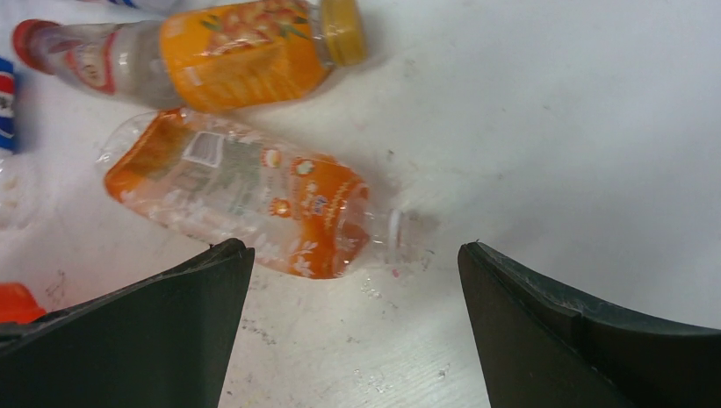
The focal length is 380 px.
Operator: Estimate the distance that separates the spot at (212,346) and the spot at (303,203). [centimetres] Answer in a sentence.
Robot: I'd say 9.7 cm.
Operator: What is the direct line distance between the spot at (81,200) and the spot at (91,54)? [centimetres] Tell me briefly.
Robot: 13.8 cm or so.
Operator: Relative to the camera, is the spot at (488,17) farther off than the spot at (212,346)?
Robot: Yes.
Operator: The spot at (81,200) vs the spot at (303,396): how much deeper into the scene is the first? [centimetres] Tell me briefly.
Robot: Close to 5.8 cm.
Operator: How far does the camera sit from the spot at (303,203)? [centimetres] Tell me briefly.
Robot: 19.8 cm or so.
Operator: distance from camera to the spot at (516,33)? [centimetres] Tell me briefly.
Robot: Roughly 22.4 cm from the viewpoint.
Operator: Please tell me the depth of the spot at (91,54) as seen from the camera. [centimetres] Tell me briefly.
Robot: 22.9 cm or so.
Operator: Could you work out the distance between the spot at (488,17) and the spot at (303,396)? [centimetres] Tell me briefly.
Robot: Roughly 27.0 cm in a straight line.
